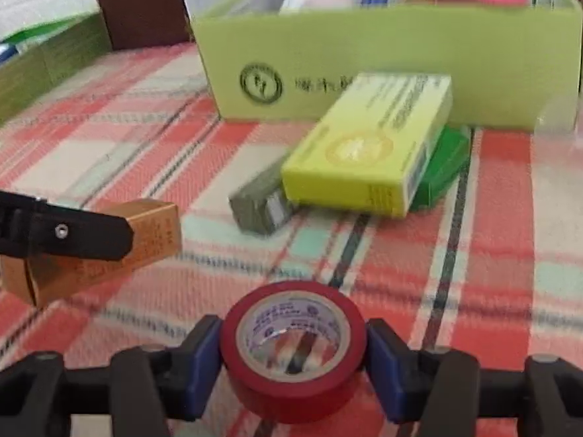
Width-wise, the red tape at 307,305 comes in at 3.9 centimetres.
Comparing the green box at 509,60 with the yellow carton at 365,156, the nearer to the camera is the yellow carton.
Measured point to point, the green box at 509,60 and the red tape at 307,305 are 23.5 centimetres apart.
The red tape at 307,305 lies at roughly 14.5 centimetres from the camera.
